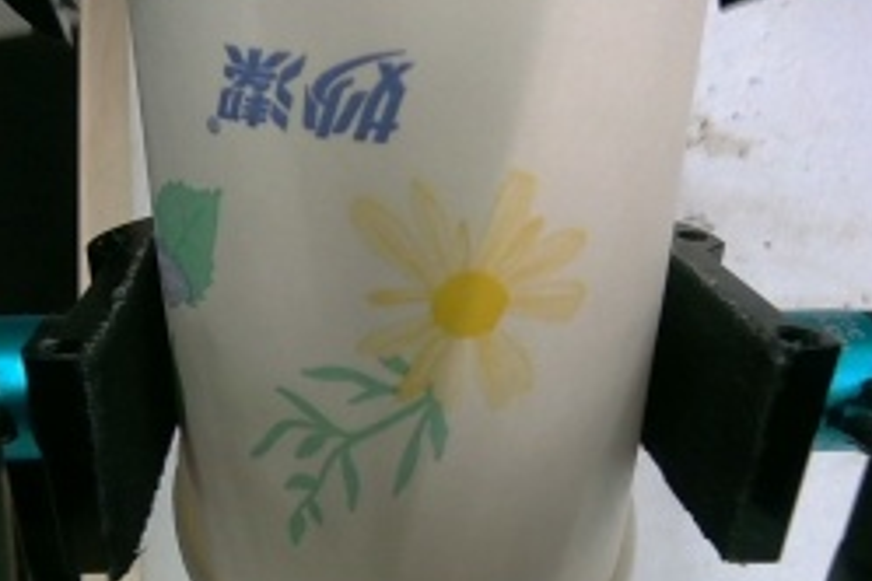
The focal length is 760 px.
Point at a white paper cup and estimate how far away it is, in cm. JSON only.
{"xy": [414, 50], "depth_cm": 6.5}
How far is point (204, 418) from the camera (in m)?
0.088
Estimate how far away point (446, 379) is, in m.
0.077
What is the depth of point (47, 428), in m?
0.078
